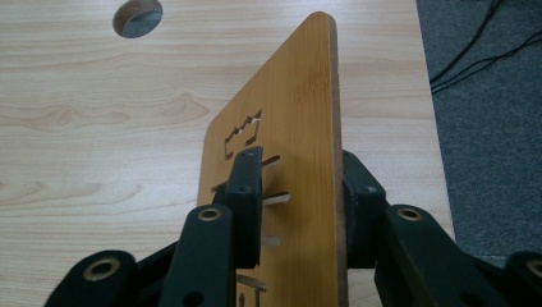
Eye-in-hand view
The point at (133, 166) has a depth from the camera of 212 mm.
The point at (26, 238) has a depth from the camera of 203 mm.
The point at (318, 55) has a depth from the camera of 89 mm.
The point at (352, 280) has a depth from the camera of 171 mm.
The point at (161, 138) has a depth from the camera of 217 mm.
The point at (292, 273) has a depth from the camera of 81 mm.
